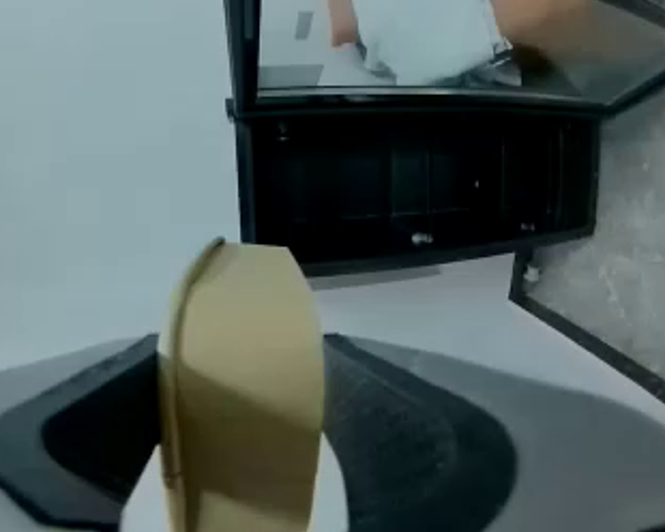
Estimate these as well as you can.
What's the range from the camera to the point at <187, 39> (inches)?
Roughly 29.3 inches from the viewpoint.
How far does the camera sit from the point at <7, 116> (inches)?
It's 25.1 inches away.
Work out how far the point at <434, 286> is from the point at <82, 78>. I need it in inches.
It's about 54.2 inches.
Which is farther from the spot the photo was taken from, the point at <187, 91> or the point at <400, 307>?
My answer is the point at <400, 307>.
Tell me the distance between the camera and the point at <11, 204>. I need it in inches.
The camera is 29.5 inches from the point at <11, 204>.
